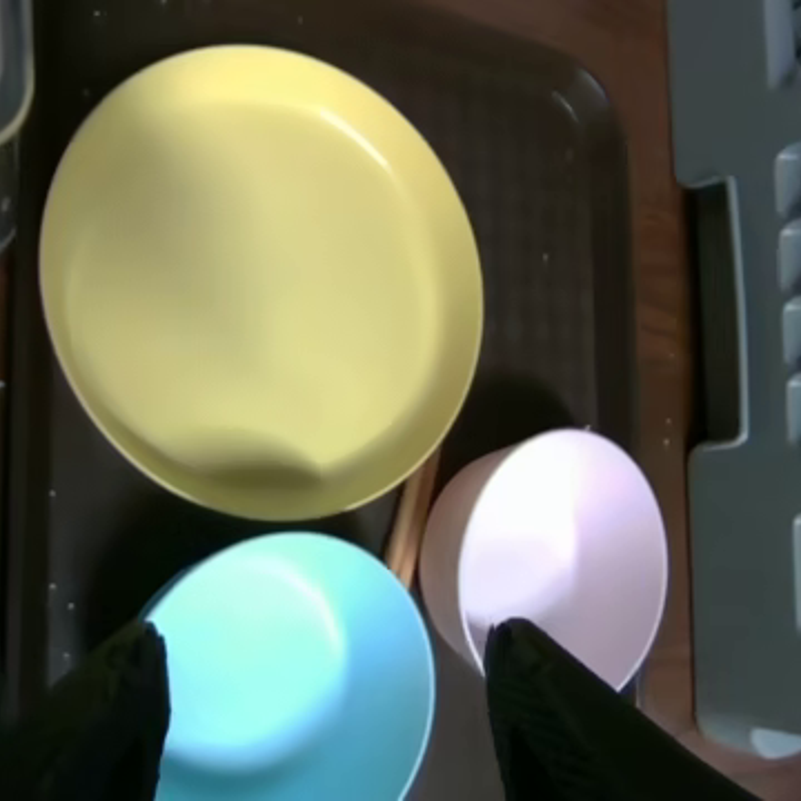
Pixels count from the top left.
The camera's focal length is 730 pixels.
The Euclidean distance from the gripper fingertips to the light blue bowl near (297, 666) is 21.3 cm.
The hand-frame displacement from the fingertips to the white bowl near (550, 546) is 11.3 cm right, 15.0 cm down and 22.0 cm forward.
